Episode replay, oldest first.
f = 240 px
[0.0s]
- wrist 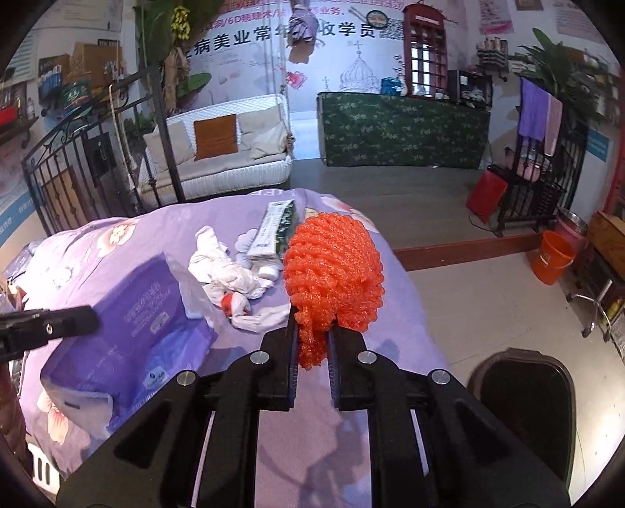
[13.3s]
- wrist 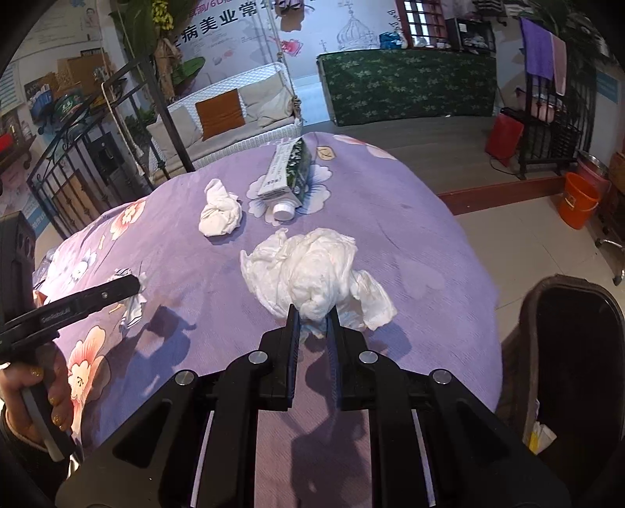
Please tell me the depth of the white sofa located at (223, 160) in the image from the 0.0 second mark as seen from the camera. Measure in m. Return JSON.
{"value_m": 1.48}
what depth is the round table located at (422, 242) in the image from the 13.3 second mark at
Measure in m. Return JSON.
{"value_m": 0.20}
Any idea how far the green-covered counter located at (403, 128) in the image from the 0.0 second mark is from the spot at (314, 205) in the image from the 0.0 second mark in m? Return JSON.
{"value_m": 2.08}
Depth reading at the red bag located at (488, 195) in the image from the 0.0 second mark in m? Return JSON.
{"value_m": 1.26}
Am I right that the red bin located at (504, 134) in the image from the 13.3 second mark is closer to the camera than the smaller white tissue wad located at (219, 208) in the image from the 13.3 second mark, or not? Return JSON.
{"value": false}
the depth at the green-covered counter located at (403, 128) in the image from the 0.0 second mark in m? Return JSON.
{"value_m": 1.98}
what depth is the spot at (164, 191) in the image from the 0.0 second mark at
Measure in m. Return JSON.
{"value_m": 1.32}
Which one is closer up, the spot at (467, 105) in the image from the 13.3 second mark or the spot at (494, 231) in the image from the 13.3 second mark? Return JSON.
{"value": "spot at (494, 231) in the image from the 13.3 second mark"}
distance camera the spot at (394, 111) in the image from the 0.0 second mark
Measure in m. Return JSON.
{"value_m": 1.89}
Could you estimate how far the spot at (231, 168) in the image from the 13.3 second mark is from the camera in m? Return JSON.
{"value_m": 0.44}
